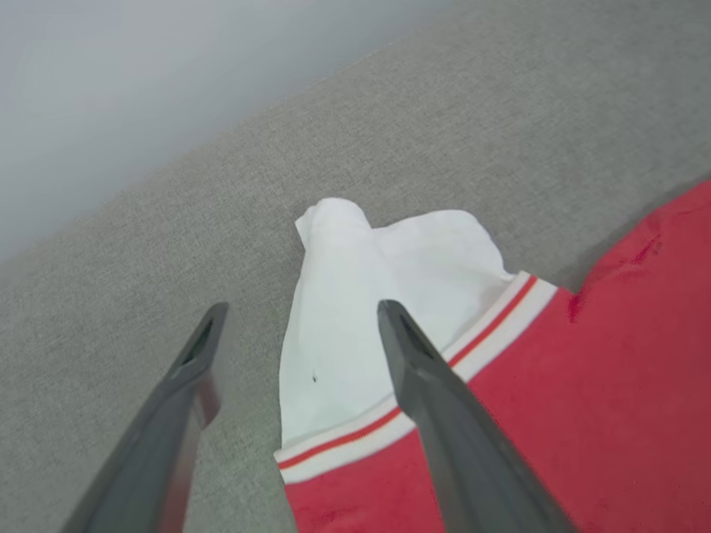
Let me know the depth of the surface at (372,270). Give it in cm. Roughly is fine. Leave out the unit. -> 20
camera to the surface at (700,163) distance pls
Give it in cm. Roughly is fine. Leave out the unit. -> 24
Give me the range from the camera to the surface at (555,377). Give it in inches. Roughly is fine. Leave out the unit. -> 8
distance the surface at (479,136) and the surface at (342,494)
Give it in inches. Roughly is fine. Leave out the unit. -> 9
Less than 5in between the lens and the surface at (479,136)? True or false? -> False
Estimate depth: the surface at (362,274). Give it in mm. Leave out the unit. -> 201
